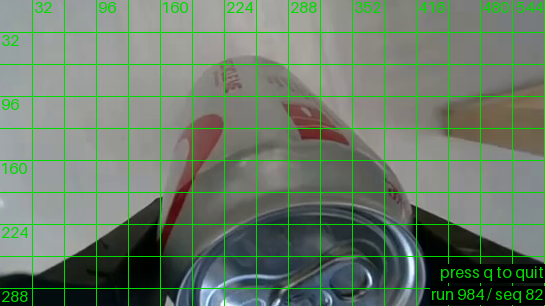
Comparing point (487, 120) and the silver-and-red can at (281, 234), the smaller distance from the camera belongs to the silver-and-red can at (281, 234).
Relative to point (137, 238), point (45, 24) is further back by 12 centimeters.
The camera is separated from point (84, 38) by 20 centimeters.
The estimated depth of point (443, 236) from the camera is 8 centimeters.
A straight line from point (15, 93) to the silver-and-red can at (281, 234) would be 22 centimeters long.
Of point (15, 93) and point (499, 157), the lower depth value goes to point (15, 93).
